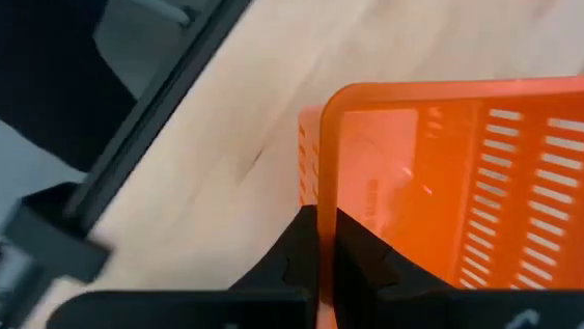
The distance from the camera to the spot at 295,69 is 0.198m.
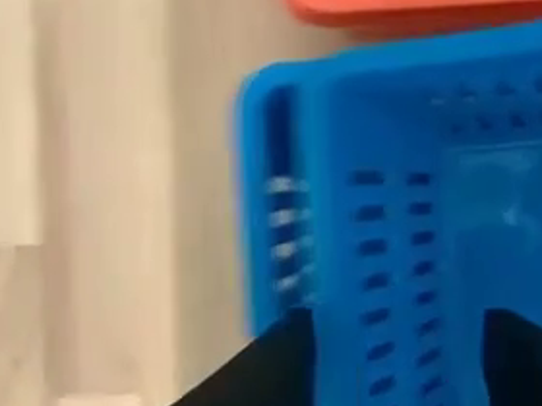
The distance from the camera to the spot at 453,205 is 0.174m.
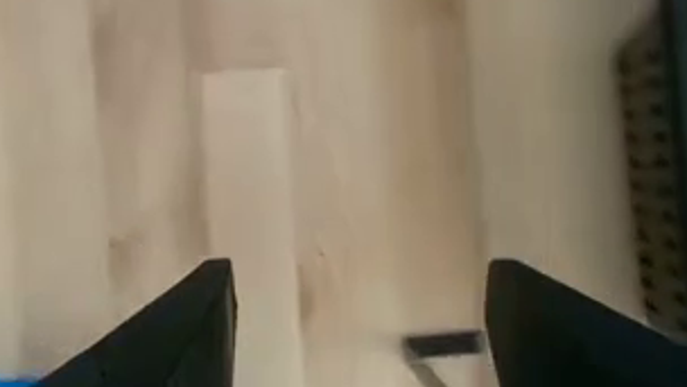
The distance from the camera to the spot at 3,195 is 0.349m.
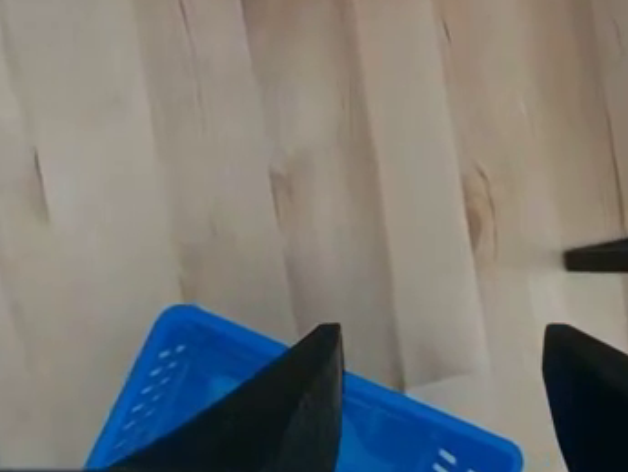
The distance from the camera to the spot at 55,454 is 0.256m.
